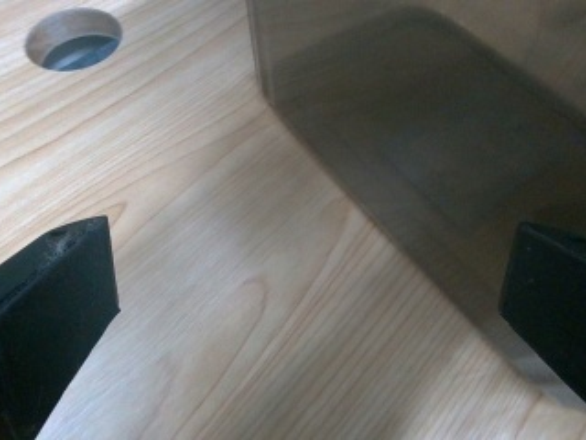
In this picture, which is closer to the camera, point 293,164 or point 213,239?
point 213,239

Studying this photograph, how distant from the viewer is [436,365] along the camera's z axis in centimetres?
14.0

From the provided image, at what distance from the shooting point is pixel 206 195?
6.50 inches

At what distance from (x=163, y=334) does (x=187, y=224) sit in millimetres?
44

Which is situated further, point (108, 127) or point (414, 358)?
point (108, 127)

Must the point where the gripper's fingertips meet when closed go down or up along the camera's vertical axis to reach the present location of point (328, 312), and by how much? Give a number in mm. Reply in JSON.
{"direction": "down", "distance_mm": 26}

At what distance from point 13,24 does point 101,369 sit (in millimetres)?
194

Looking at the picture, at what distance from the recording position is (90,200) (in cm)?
16.0

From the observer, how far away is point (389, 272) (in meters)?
0.155

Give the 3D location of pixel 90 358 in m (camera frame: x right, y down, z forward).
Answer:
(-0.069, 0.047, 0.131)

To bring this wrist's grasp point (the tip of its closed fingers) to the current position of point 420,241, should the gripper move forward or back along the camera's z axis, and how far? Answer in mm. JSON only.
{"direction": "forward", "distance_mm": 35}

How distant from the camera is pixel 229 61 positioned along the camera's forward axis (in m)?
0.203

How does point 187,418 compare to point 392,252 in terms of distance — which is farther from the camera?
point 392,252

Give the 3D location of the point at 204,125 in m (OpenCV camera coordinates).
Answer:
(-0.041, -0.044, 0.183)

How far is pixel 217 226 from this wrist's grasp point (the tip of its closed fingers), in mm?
56

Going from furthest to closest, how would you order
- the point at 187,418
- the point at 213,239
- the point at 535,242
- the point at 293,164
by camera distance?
1. the point at 293,164
2. the point at 213,239
3. the point at 187,418
4. the point at 535,242

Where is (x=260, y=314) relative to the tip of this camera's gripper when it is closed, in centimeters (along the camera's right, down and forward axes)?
(-1.5, 2.6, 2.9)

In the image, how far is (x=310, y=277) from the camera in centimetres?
15.1

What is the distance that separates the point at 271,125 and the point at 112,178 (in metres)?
0.075

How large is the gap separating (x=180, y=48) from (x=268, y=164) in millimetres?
87

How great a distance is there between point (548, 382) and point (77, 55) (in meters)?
0.260

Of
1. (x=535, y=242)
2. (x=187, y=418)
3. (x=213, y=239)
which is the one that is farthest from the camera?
(x=213, y=239)

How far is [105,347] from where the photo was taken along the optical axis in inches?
5.24

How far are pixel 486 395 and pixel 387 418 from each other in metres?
0.035

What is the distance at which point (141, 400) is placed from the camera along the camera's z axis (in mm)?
127

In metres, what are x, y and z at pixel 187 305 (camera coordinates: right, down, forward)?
(-0.038, 0.031, 0.143)

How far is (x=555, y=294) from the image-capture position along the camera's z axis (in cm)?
7.7
